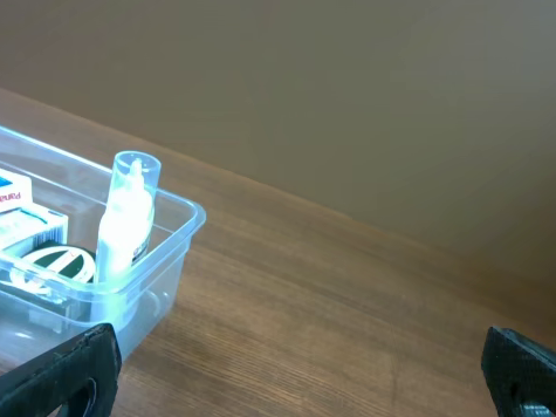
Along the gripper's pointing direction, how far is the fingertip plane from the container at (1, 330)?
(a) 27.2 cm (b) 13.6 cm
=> (b) 13.6 cm
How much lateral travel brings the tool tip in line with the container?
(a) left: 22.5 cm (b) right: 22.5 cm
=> (a) left: 22.5 cm
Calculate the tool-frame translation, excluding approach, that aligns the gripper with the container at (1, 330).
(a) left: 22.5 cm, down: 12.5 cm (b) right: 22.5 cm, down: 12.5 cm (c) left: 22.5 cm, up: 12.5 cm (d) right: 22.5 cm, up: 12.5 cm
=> (a) left: 22.5 cm, down: 12.5 cm
